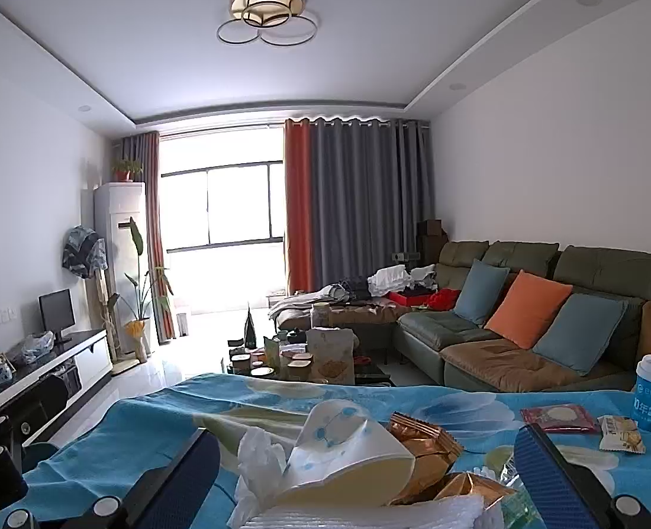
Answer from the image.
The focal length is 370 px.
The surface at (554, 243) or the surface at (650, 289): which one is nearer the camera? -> the surface at (650, 289)
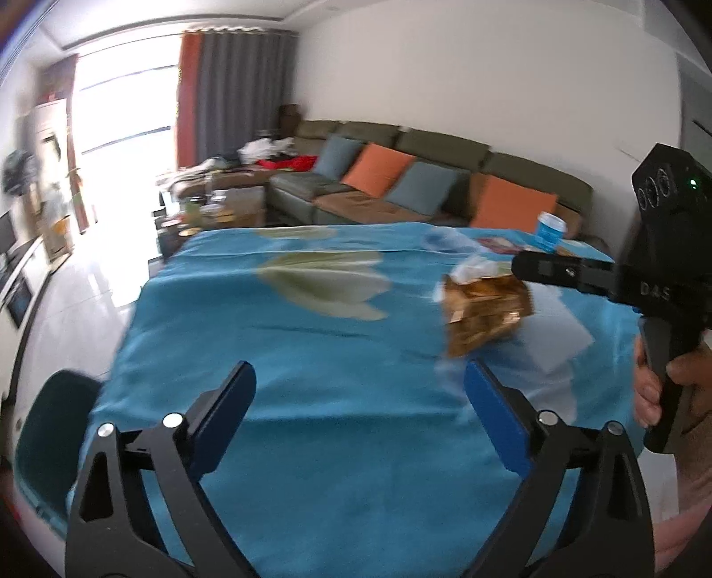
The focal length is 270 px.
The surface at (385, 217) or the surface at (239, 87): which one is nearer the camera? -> the surface at (385, 217)
